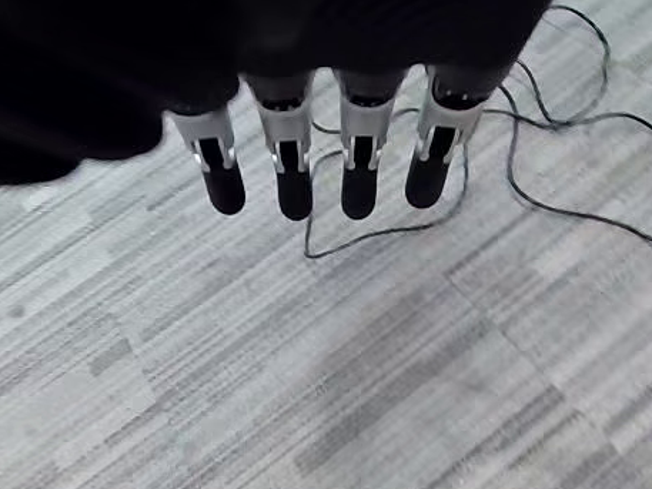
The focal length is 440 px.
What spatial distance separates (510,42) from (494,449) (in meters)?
0.625

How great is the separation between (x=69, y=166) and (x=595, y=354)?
696mm

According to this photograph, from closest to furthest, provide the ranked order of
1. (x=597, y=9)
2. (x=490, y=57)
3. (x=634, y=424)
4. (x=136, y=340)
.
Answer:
(x=490, y=57) < (x=634, y=424) < (x=136, y=340) < (x=597, y=9)

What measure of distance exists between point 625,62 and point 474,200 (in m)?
0.436

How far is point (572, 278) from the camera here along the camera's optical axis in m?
0.685

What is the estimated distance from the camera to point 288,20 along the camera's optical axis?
0.259 feet

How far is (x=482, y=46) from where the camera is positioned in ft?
0.258

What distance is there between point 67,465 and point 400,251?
599 millimetres

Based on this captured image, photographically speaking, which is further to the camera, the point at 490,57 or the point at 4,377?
the point at 4,377

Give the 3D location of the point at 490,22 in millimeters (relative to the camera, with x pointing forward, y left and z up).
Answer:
(74, -26, 34)

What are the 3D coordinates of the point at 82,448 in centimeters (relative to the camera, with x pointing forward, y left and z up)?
(64.8, 36.1, -30.3)

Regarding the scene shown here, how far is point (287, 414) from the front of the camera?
61.8cm

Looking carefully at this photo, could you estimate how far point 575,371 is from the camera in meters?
0.615

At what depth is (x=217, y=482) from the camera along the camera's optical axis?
0.587m

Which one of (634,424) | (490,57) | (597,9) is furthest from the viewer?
(597,9)

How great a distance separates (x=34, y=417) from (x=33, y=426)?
1.5 cm

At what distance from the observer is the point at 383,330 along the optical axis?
0.672 m

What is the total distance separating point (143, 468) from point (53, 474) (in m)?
0.142

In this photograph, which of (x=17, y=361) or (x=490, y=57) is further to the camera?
(x=17, y=361)

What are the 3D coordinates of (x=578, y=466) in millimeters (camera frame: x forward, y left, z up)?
(554, -342, -300)

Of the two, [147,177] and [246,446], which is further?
[147,177]

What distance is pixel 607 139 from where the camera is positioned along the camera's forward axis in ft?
2.649

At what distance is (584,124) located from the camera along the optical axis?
82.9 cm
